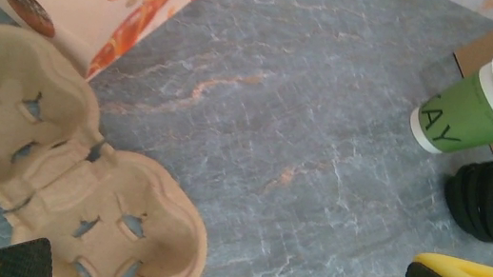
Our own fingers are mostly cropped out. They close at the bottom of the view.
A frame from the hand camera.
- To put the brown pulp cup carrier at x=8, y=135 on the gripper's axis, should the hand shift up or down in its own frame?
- It's down in the gripper's frame.
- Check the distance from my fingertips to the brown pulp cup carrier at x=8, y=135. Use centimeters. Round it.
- About 23 centimeters straight-line.
